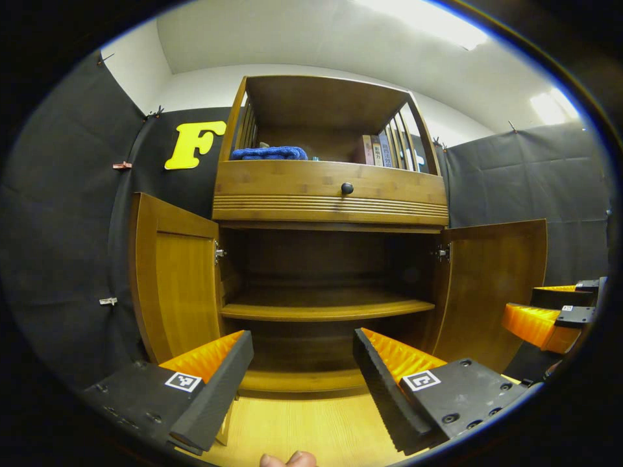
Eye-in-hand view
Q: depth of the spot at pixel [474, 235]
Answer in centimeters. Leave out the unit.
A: 32.8
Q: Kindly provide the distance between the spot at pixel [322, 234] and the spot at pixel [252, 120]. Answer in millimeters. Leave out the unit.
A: 596
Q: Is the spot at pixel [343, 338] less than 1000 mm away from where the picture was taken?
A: Yep
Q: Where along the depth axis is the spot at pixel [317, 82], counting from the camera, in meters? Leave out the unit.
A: 0.531
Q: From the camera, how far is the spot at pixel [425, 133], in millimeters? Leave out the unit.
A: 499
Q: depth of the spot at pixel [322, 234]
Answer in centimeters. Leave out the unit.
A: 75.9
